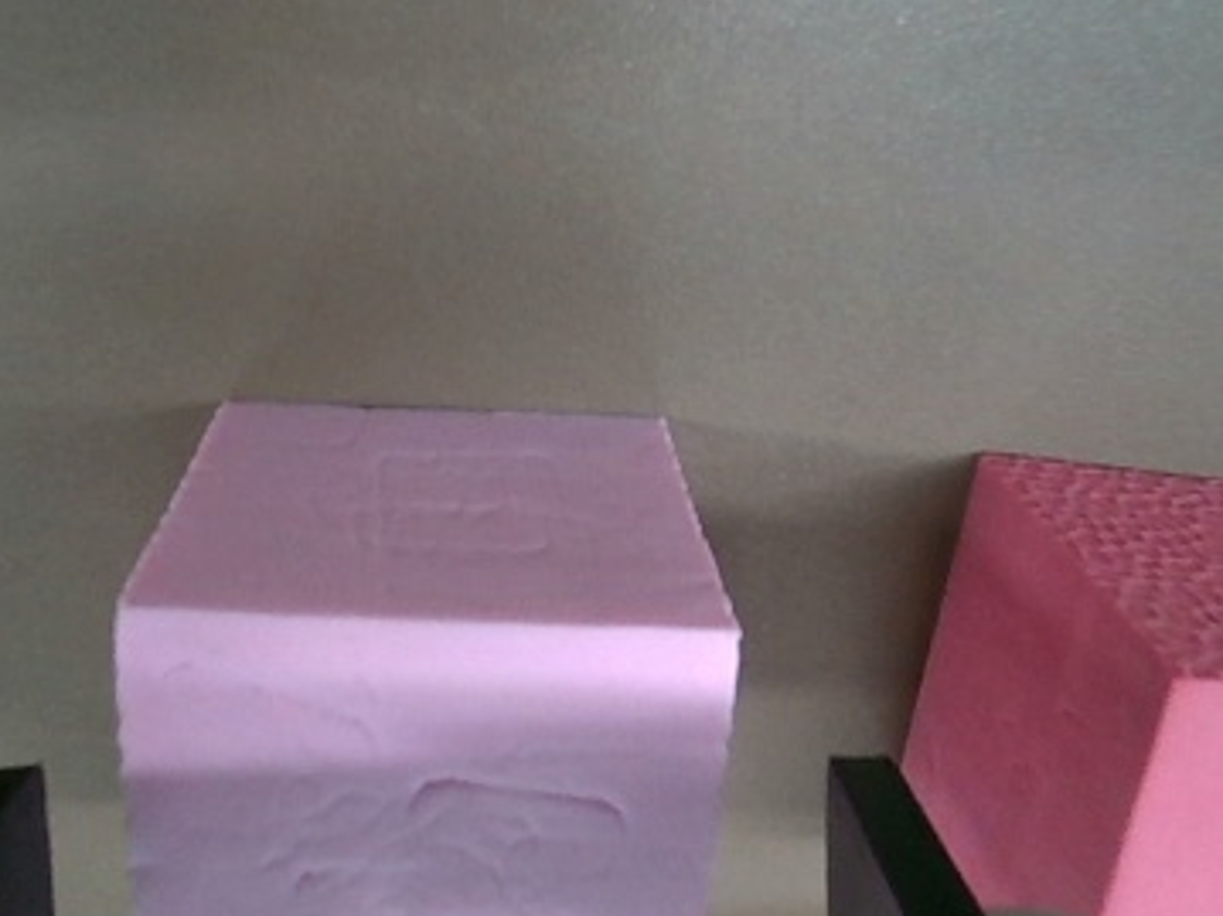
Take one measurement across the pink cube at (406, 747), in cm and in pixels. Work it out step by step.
Actual size: about 6.2 cm
Endpoints: (125, 743), (725, 752)
Apparent size = sqrt((725 - 125)^2 + (752 - 743)^2) = 600 px
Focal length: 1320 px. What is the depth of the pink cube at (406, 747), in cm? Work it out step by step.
Depth = focal length * actual size / apparent size = 1320 * 6.2 / 600 = 13.6 cm
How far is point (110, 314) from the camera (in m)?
0.18
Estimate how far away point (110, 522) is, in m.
0.19
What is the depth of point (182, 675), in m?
0.13
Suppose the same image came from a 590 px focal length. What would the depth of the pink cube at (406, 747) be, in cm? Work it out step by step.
Depth = focal length * actual size / apparent size = 590 * 6.2 / 600 = 6.1 cm
